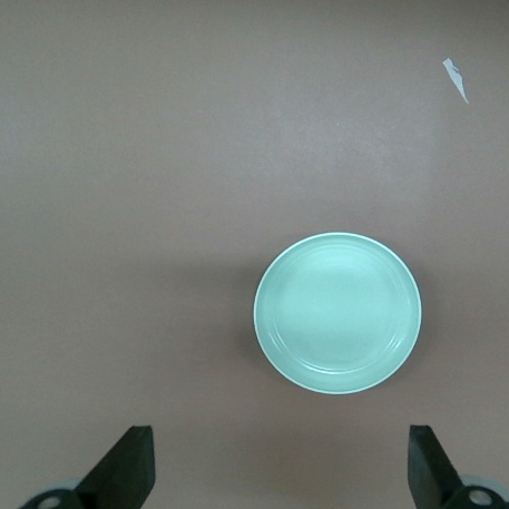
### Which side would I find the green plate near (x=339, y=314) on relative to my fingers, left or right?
Right.

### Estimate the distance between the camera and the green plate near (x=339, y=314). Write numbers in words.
Fifty-three centimetres.

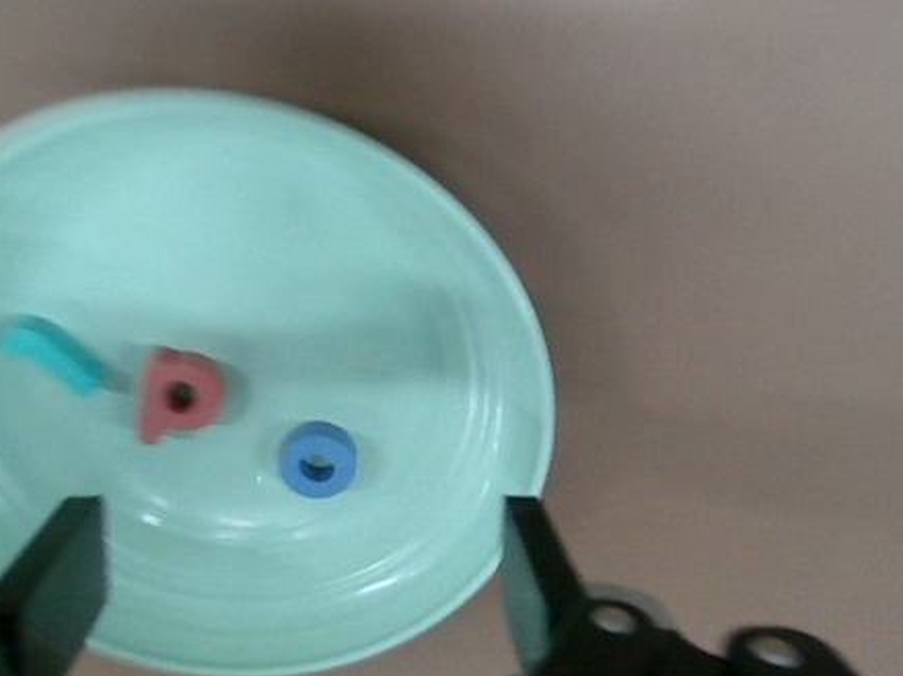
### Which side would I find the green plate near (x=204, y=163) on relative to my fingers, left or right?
Left.

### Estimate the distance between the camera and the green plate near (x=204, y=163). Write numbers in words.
Twenty-two centimetres.

